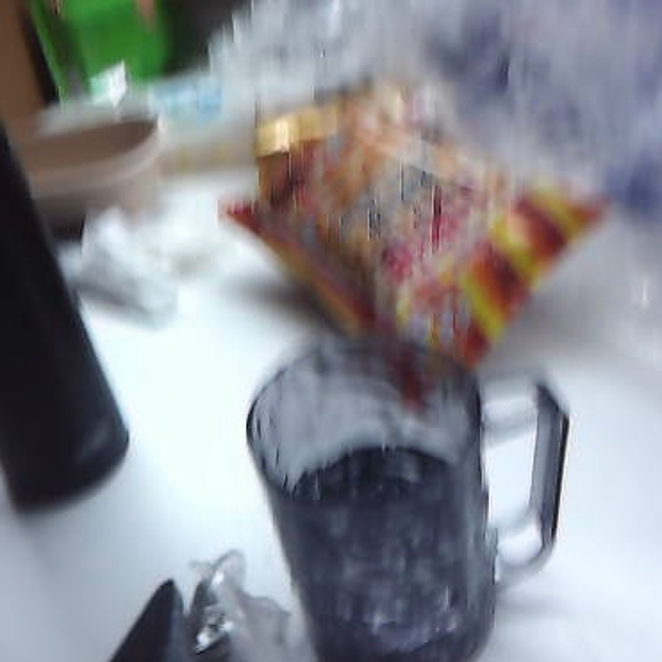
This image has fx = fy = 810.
distance from the handle at [536, 521] to the cup at [366, 432] (centimeters) = 7.3
the cup range from camera (centimeters) = 31.3
the cup width, estimated (centimeters) = 9.9
